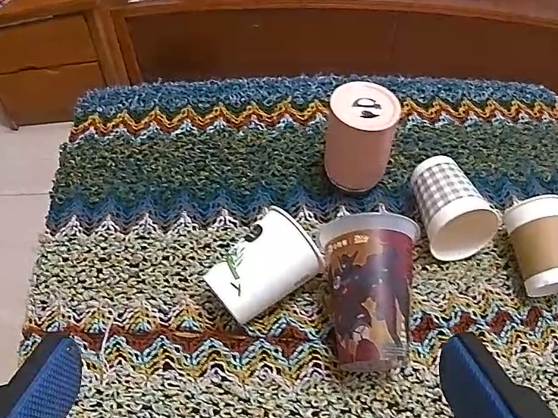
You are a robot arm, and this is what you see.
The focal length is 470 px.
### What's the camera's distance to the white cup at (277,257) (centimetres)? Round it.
Somewhere near 37 centimetres.

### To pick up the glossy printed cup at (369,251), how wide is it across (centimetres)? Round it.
Looks like 7 centimetres.

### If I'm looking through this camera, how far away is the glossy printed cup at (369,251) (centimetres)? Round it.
About 35 centimetres.

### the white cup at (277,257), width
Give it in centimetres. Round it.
Somewhere near 6 centimetres.

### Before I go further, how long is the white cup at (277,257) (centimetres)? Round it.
9 centimetres or so.

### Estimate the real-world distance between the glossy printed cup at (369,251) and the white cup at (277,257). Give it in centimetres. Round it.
Just about 7 centimetres.

